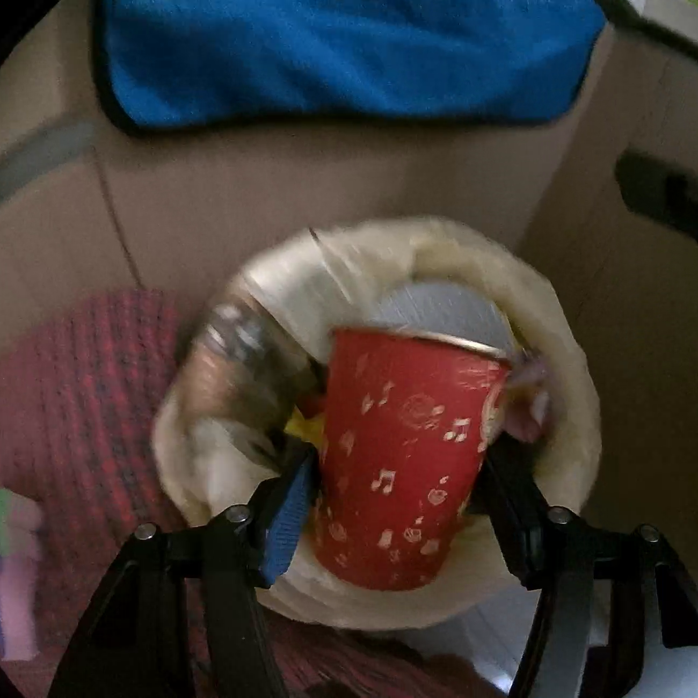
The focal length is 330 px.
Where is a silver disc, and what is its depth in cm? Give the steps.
Position in the image: (439, 312)
Endpoints: (385, 298), (510, 328)
Size in pixels = √((510 − 385)² + (328 − 298)²) = 129 px
Actual size ≈ 8.6 cm
Distance from the camera = focal length × actual size ÷ size in pixels = 330 × 8.6 ÷ 129 = 22.0 cm
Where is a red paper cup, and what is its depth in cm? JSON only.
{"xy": [407, 451], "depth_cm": 8.4}
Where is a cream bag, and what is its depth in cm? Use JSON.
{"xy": [568, 344], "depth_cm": 19.7}
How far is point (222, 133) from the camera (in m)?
0.128
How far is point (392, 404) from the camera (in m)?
0.085
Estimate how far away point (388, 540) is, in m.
0.087
